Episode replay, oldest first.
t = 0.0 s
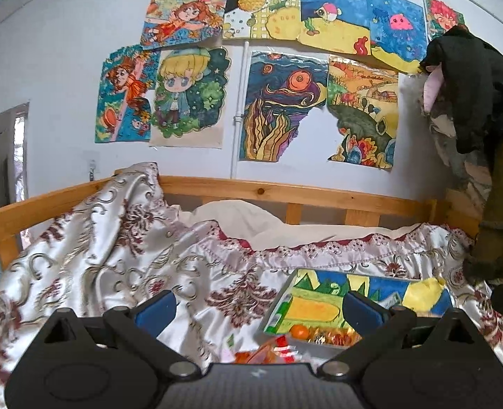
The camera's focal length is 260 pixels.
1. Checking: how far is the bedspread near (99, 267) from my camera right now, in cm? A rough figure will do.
39
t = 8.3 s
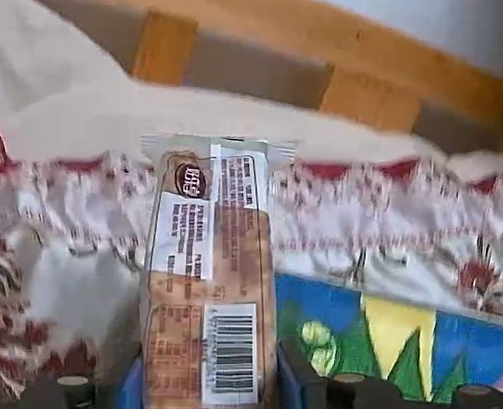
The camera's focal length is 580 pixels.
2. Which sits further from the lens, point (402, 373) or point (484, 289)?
point (484, 289)
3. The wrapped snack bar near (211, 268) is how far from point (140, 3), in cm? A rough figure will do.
39
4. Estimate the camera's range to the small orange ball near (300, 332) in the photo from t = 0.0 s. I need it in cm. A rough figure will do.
38
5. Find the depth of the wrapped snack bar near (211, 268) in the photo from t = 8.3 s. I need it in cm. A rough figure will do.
15
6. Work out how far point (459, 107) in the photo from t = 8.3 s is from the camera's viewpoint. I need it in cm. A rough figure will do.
62
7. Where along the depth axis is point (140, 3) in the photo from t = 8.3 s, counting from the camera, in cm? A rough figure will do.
48
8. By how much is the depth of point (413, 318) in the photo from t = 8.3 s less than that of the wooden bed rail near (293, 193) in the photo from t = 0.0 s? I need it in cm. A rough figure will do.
42
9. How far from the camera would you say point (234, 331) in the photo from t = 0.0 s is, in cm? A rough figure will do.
40
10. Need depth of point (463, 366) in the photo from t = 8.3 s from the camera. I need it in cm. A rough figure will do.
35
